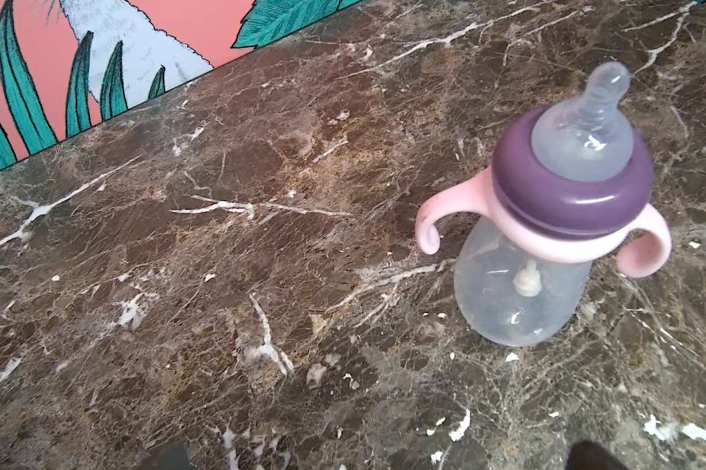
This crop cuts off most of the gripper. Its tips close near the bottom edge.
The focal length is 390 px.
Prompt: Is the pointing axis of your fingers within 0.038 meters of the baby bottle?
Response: no

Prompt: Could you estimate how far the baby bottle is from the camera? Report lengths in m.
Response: 0.157 meters

